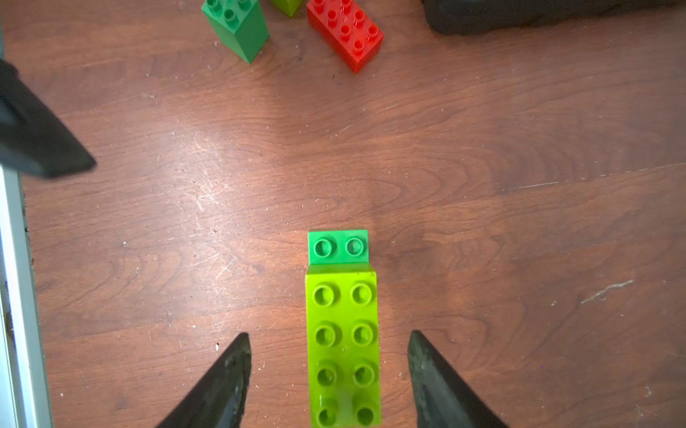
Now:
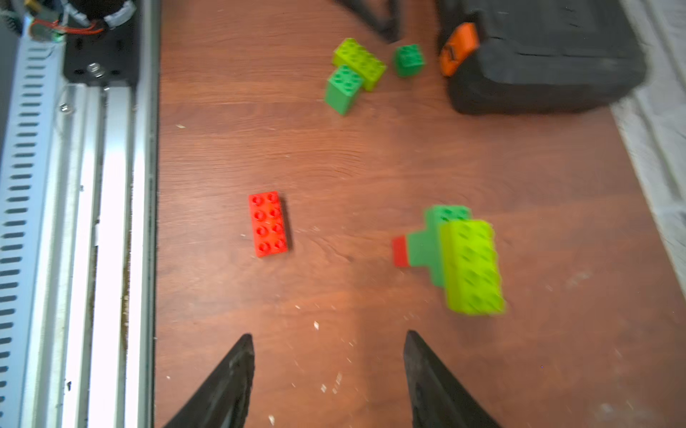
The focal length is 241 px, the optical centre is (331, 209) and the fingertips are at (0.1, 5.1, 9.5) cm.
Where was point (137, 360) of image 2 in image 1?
[28, 377]
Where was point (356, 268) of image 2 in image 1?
[267, 279]
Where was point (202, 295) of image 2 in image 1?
[86, 313]
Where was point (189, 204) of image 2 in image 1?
[58, 208]
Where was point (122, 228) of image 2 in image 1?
out of view
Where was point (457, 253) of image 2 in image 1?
[309, 329]
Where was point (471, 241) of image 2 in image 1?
[336, 311]
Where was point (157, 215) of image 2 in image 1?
[26, 223]
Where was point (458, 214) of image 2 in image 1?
[344, 249]
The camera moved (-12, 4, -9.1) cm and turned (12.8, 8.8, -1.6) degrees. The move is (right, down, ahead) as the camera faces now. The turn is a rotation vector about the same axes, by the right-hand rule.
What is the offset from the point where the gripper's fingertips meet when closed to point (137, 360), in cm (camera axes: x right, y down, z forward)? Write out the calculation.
Same point in image 1: (28, 377)
Lens distortion: small
Corrected for the turn = (28, 377) rotated by (-12.8, -8.8, 1.6) degrees = (-214, 536)
Shift in x = -214 − 137 = -351 px
Pixels from centre = -214 − 331 = -545 px
Depth = (focal length × move right − pixels from centre × move ahead) ÷ shift = (241 × (-12) − (-545) × (-9.1)) ÷ (-351) = (-2892 − 4959.5) ÷ (-351) = -7851.5 ÷ (-351) = 22.4 cm
Right of the camera ≈ -18.0 cm
Down from the camera ≈ 13.1 cm
Offset = (right, down, depth) − fingertips = (-18.0, 13.1, 22.4) − (0.1, 5.1, 9.5) = (-18.1, 8.0, 12.9) cm
Would closing now pinch that exact spot? no
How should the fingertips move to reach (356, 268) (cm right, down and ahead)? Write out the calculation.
Same point in image 1: (267, 279)
Lens distortion: small
Corrected for the turn = (267, 279) rotated by (-12.8, -8.8, 1.6) degrees = (213, 346)
Shift in x = 213 − 356 = -143 px
Pixels from centre = 213 − 331 = -118 px
Depth = (focal length × move right − pixels from centre × move ahead) ÷ shift = (241 × (-12) − (-118) × (-9.1)) ÷ (-143) = (-2892 − 1073.8) ÷ (-143) = -3965.8 ÷ (-143) = 27.7 cm
Right of the camera ≈ 2.9 cm
Down from the camera ≈ 6.3 cm
Offset = (right, down, depth) − fingertips = (2.9, 6.3, 27.7) − (0.1, 5.1, 9.5) = (2.8, 1.2, 18.2) cm
Would closing now pinch that exact spot? no
